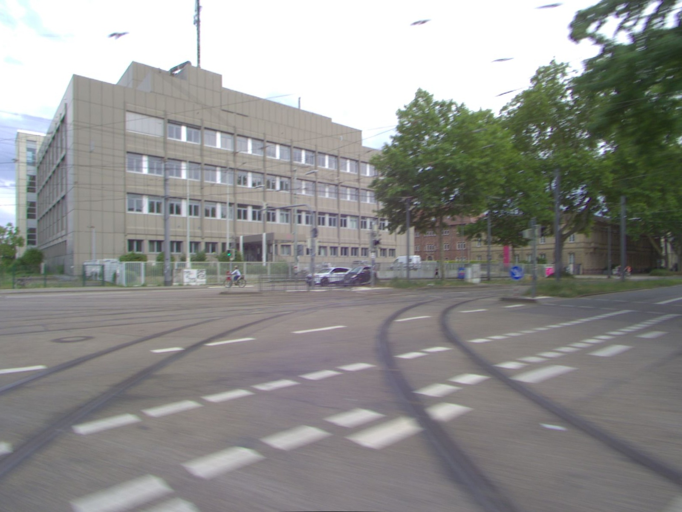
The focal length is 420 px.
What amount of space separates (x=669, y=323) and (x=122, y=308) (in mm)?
18136

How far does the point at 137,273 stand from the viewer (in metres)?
33.3

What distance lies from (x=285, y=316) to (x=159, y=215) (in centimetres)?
4366

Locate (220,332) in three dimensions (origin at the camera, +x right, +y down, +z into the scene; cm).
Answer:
(-284, 173, 969)

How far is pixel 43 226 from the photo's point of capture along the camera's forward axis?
72.0 meters

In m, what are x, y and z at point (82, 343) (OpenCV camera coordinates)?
(-5.18, 1.69, 8.20)

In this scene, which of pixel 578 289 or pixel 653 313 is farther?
pixel 578 289

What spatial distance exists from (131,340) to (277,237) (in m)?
41.8

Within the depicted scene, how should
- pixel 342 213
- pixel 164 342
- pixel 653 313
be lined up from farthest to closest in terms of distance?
pixel 342 213
pixel 653 313
pixel 164 342

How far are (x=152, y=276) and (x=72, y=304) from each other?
2210 cm

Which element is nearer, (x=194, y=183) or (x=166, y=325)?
(x=166, y=325)

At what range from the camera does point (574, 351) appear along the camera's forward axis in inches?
312

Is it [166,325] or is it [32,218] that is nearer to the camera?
[166,325]

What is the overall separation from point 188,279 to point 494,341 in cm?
3128

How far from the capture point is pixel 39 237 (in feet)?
247

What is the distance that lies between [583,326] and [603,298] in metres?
12.2

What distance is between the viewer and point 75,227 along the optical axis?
148 feet

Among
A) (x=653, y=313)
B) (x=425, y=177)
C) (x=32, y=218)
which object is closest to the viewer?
(x=653, y=313)

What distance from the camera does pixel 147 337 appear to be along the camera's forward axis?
903cm

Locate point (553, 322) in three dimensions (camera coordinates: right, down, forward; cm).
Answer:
(606, 184, 1212)

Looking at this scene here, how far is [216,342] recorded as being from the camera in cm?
841

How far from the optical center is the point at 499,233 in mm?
44418

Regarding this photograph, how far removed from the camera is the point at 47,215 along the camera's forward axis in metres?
68.7
